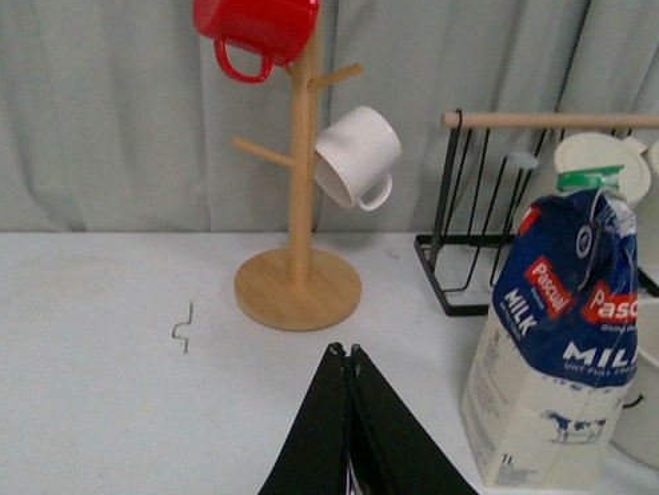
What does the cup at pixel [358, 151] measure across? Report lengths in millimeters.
87 millimeters.
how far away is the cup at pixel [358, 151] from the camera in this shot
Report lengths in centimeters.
46.3 centimeters.
